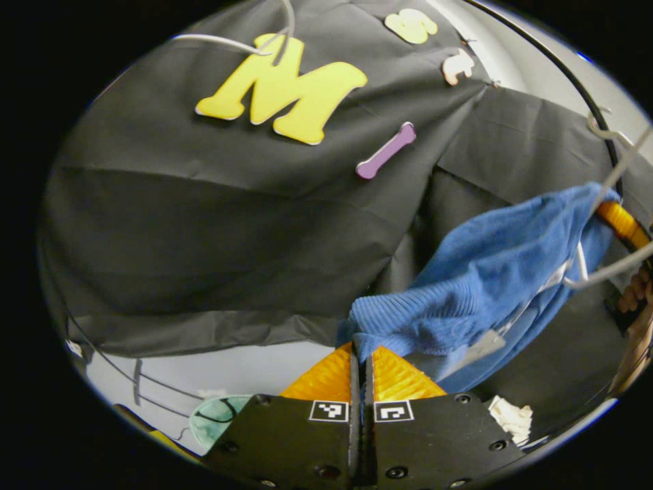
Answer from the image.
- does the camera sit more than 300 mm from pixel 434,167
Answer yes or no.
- Yes.
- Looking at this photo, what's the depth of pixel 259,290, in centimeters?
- 81 cm.
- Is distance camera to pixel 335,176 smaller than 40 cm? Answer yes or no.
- No.
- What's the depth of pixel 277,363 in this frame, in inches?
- 42 in.
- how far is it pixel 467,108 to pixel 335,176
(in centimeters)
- 67 cm.
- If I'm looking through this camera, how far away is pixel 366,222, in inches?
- 32 in.
